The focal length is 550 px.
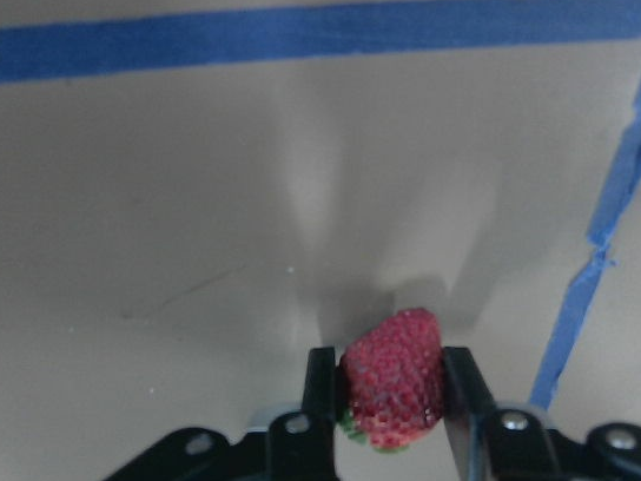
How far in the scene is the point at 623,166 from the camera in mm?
135

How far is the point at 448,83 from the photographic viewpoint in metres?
0.12

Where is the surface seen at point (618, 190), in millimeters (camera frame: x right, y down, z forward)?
(77, -13, 140)

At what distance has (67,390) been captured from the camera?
0.528 feet

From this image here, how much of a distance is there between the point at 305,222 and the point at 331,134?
2.4 centimetres

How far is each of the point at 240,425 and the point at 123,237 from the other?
0.08 meters

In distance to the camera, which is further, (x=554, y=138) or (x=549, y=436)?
(x=554, y=138)

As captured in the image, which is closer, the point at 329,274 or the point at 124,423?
the point at 329,274

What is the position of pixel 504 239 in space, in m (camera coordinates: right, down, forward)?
(0.049, 0.000, 0.145)

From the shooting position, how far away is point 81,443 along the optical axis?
178mm

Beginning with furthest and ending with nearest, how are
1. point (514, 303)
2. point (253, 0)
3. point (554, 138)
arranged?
point (514, 303)
point (554, 138)
point (253, 0)

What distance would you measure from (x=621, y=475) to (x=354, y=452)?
0.12m

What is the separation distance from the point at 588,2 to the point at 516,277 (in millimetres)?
75

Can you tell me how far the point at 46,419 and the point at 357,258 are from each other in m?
0.11

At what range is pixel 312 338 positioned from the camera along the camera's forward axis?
0.525ft

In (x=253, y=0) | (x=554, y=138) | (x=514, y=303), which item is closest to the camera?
(x=253, y=0)

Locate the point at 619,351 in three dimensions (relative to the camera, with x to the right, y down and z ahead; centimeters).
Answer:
(10.4, 3.9, 18.6)

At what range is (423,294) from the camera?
0.15m

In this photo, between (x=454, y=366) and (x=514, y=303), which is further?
(x=514, y=303)

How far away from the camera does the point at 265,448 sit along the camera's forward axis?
10.4 cm

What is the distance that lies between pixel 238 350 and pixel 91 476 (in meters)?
0.08

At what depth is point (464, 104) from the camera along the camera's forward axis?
119 mm

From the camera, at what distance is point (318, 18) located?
0.10 metres
